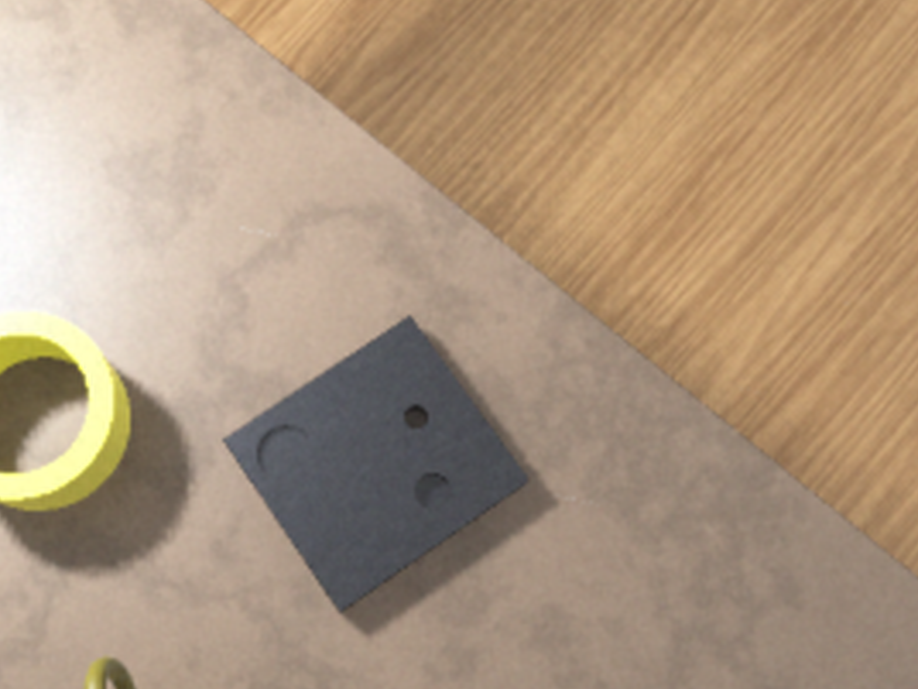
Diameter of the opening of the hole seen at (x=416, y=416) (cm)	1.4
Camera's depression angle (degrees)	74
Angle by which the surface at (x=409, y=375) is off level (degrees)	0
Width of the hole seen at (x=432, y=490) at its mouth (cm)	2.0
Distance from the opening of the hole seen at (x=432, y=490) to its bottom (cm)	0.8
